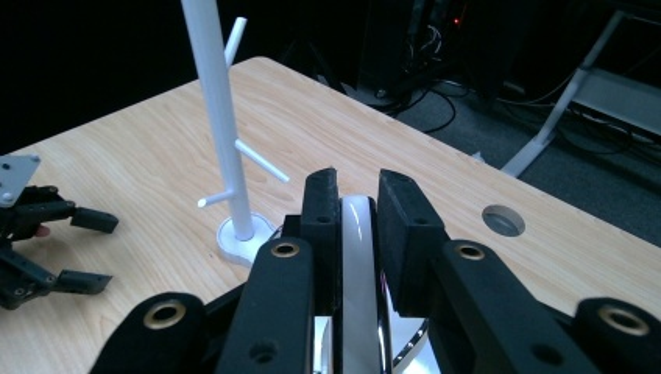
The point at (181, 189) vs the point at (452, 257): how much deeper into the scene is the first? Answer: The point at (181, 189) is 353 mm farther back.
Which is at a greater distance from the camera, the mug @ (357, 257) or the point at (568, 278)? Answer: That would be the point at (568, 278).
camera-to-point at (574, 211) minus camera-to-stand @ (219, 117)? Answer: 170 mm more distance.
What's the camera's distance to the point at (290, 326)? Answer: Depth: 52 mm.
